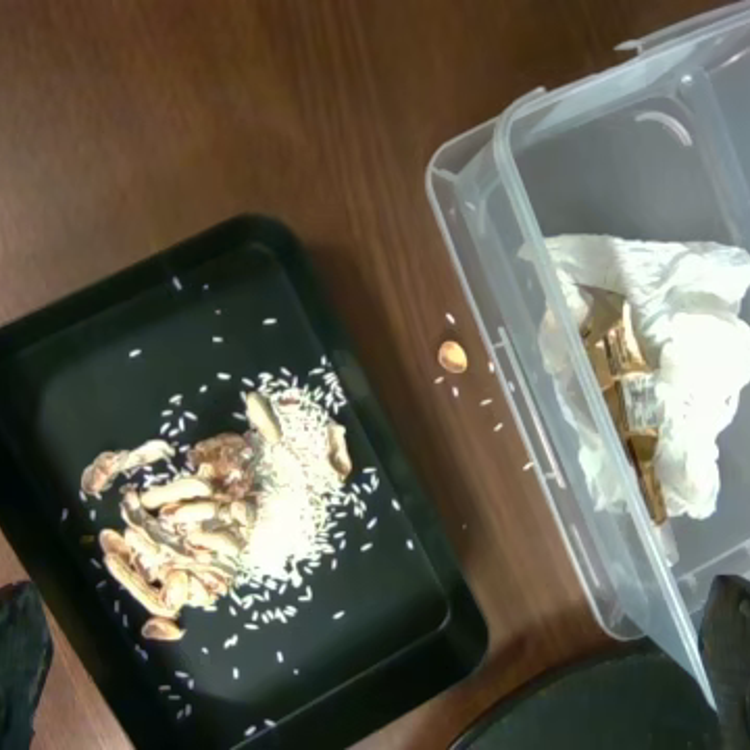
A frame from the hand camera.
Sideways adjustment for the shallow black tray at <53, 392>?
7 in to the left or so.
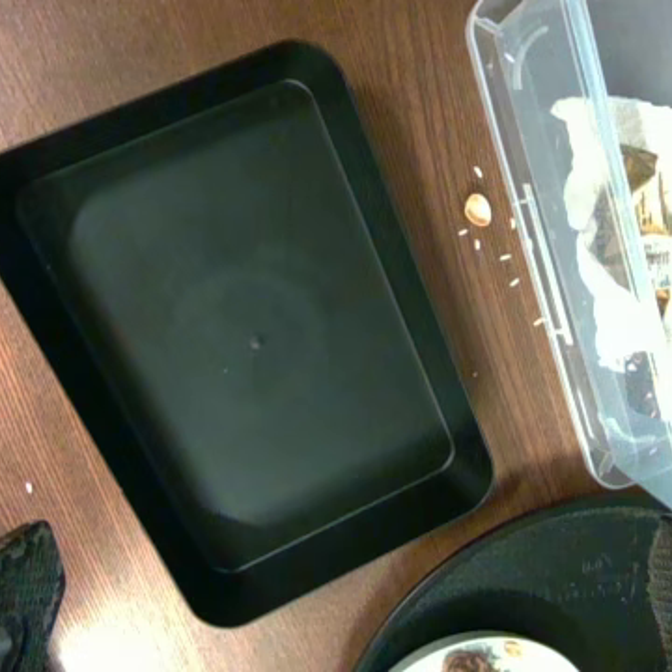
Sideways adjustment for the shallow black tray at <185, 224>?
4 in to the left or so.
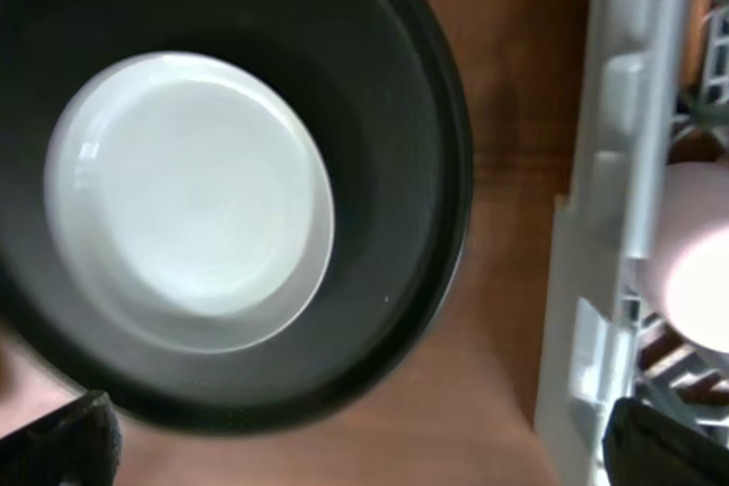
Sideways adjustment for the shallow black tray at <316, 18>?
1 in to the left or so.
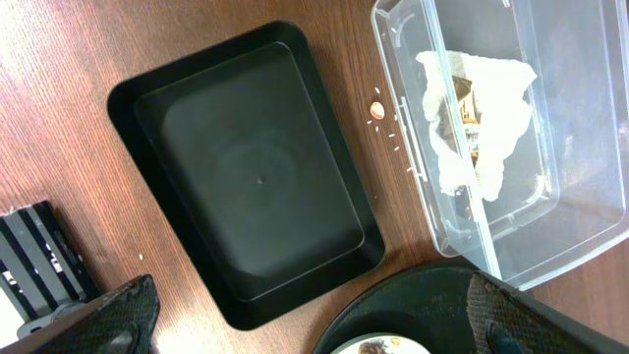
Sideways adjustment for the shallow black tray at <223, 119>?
4 in to the left or so.
